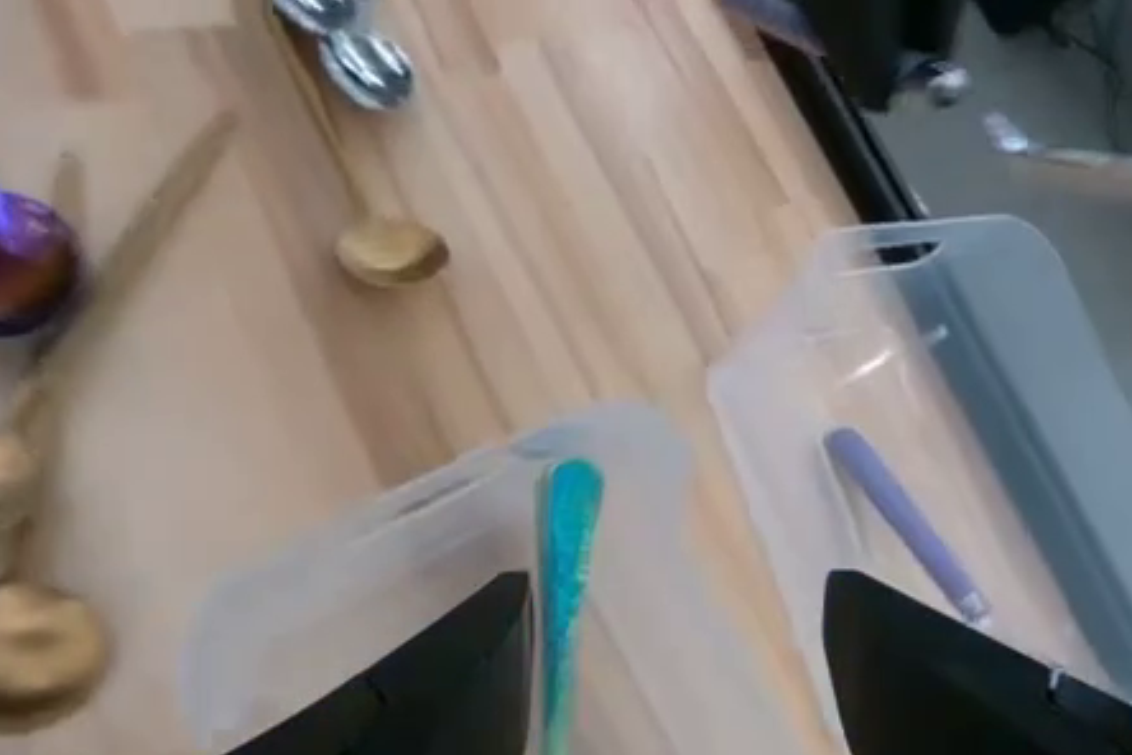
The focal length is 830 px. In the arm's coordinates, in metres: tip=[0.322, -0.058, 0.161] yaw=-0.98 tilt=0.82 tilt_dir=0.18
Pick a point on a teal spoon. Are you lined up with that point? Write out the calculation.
Teal spoon: at (564, 542)
Spot straight below the gripper: (431, 709)
Error right in the picture ~ 0.027 m
Error up in the picture ~ 0.046 m
Picture right, in the arm's axes = (cos(yaw), sin(yaw)) = (cos(-0.98), sin(-0.98)) = (0.557, -0.830)
Picture up, in the arm's axes = (-sin(yaw), cos(yaw)) = (0.830, 0.557)
Move = error right * picture right + error up * picture up = 0.027 * (0.557, -0.830) + 0.046 * (0.830, 0.557) = (0.053, 0.003) m
Goal = tip + move = (0.322, -0.058) + (0.053, 0.003) = (0.375, -0.055) m
Distance to move = sqrt(0.053**2 + 0.003**2) = 0.053 m
Lined up (within 0.02 m)? 0.053 >= 0.02, so no
